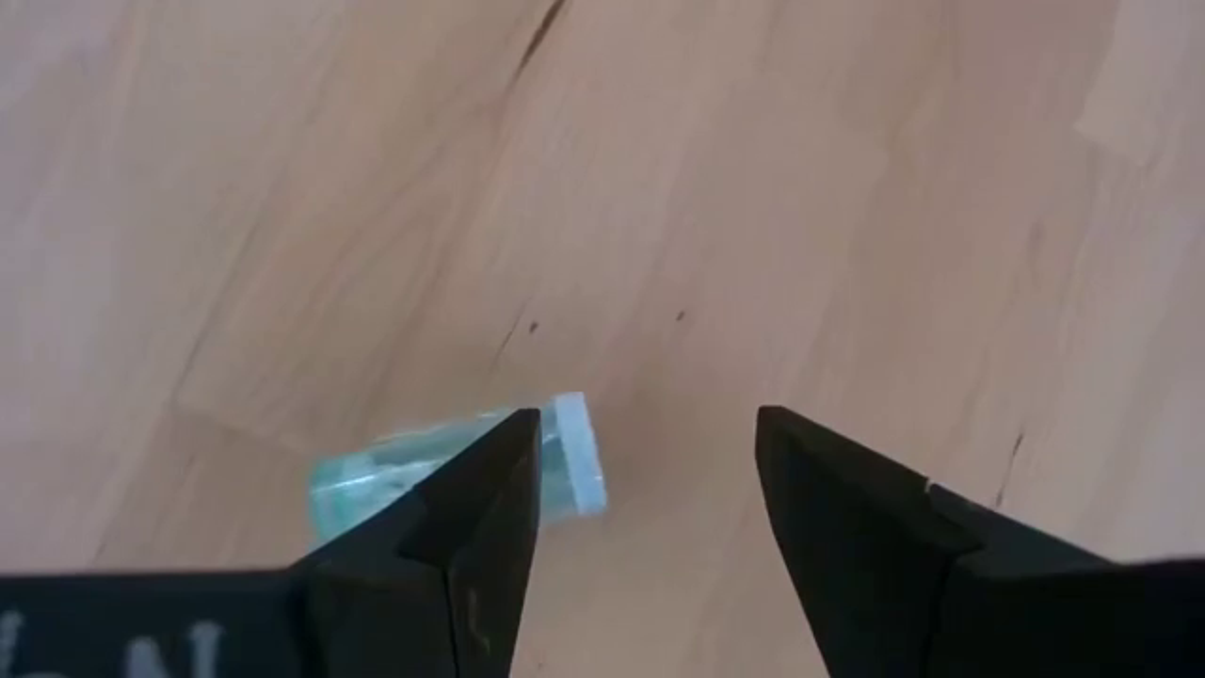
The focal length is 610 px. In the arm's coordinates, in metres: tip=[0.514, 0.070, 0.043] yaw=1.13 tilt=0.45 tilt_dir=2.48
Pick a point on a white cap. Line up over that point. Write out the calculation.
White cap: pixel (580, 456)
Going straight down, the gripper lands at: (626, 423)
Gap right in the image ≈ -0.012 m
Gap up in the image ≈ -0.007 m
Image right, in the arm's axes = (cos(yaw), sin(yaw)) = (cos(1.13), sin(1.13)) = (0.427, 0.904)
Image up, in the arm's axes = (-sin(yaw), cos(yaw)) = (-0.904, 0.427)
Move = gap right × image right + gap up × image up = -0.012 × (0.427, 0.904) + (-0.007) × (-0.904, 0.427) = (0.001, -0.014) m
Target = tip + move = (0.514, 0.070) + (0.001, -0.014) = (0.515, 0.056) m
Distance to move = √(0.001² + (-0.014)²) = 0.014 m
Lined up to begin with (within 0.02 m)? 0.014 < 0.02, so yes
